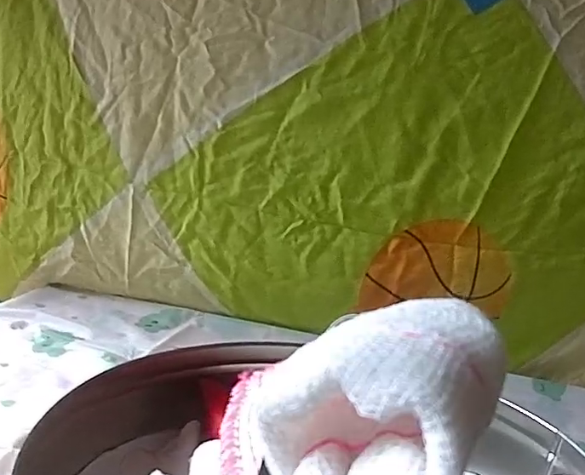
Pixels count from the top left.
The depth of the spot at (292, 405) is 0.090m.
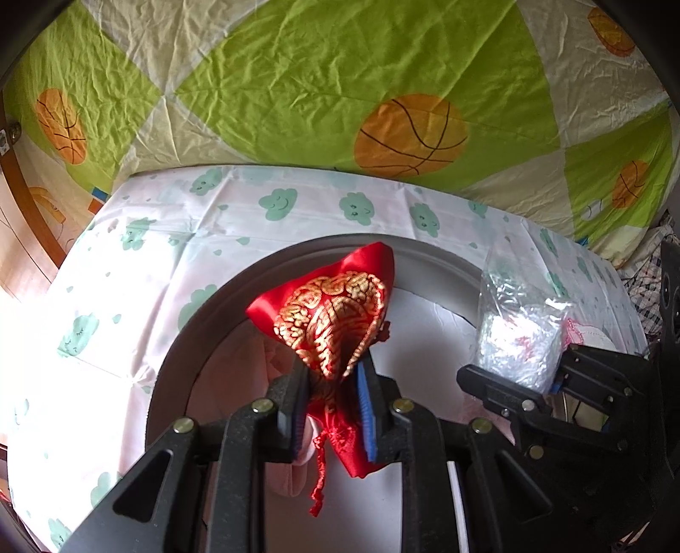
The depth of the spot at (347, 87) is 0.221m.
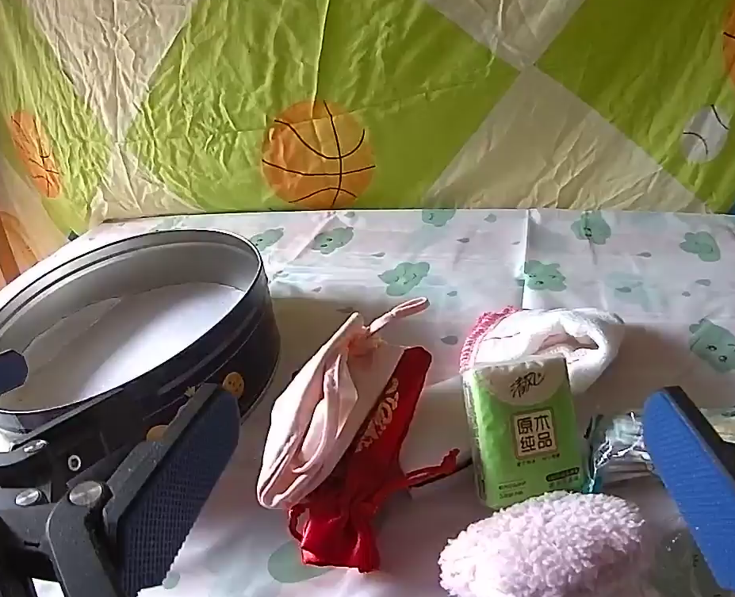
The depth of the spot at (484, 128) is 0.499m.
